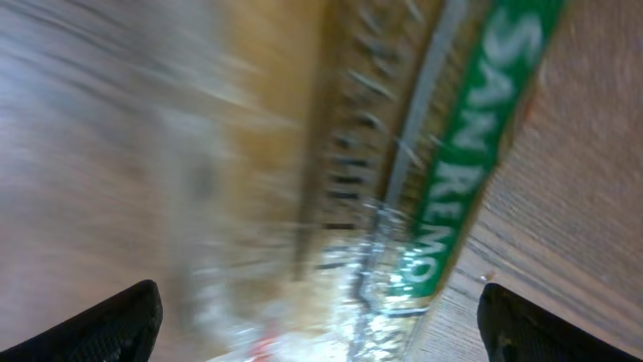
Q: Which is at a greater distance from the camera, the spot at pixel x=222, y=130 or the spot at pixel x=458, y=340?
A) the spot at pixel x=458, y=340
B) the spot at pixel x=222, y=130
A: A) the spot at pixel x=458, y=340
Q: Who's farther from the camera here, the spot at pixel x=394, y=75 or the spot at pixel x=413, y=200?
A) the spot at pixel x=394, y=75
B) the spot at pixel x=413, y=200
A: B) the spot at pixel x=413, y=200
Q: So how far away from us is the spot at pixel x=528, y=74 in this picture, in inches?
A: 4 inches.
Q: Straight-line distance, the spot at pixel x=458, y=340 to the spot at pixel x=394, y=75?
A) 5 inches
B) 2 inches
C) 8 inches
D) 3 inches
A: A) 5 inches
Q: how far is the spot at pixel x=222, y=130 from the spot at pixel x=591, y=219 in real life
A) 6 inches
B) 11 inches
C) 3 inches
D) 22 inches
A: A) 6 inches
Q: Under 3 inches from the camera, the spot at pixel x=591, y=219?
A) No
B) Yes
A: A) No
